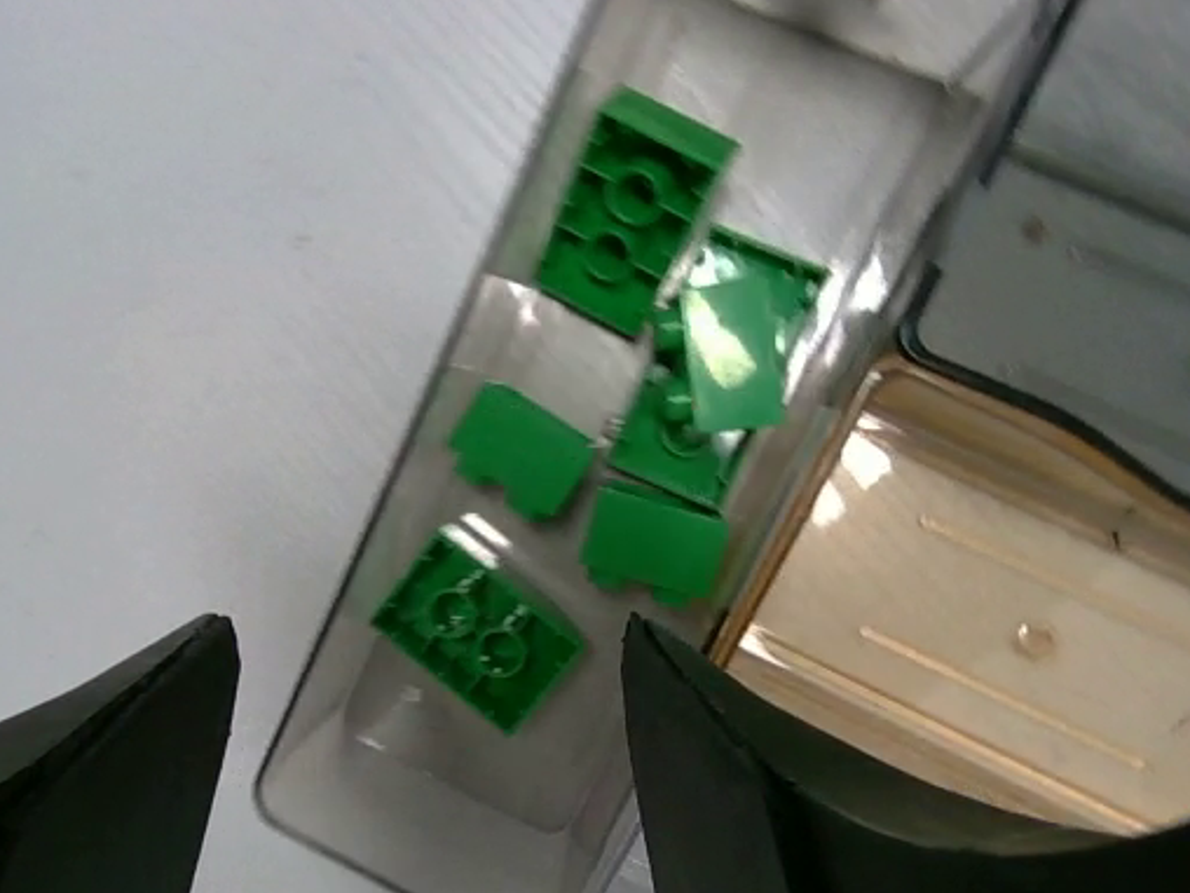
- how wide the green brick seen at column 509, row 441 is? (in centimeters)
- About 2.1 centimeters.
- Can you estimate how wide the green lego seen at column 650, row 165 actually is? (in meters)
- Around 0.031 meters across.
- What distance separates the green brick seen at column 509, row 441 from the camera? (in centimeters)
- Approximately 21.8 centimeters.
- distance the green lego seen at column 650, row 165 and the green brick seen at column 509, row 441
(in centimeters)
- Just about 7.1 centimeters.
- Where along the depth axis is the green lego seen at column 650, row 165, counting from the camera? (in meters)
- Roughly 0.211 meters from the viewpoint.
